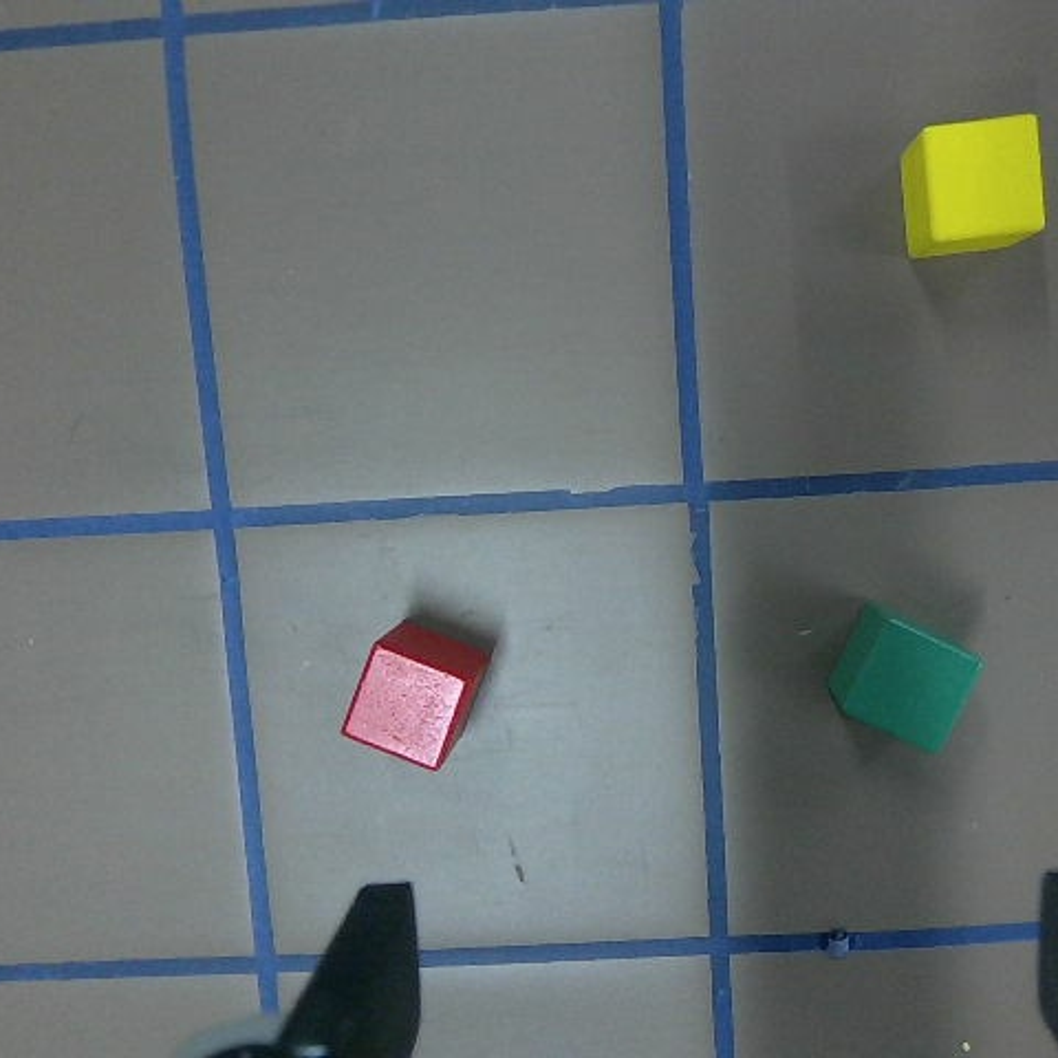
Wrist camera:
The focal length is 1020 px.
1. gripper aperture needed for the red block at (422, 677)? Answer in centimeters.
Maybe 5.1 cm.
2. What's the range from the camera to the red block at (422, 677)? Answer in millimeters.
Close to 472 mm.
